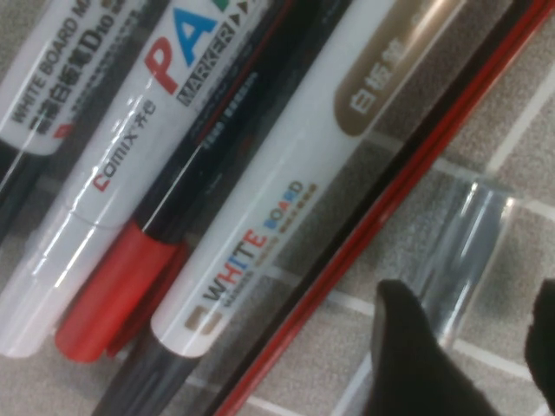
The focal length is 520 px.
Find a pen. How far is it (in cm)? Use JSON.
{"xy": [334, 108], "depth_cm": 9.6}
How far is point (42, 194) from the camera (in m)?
0.123
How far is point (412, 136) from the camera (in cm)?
11.2
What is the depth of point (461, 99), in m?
0.105
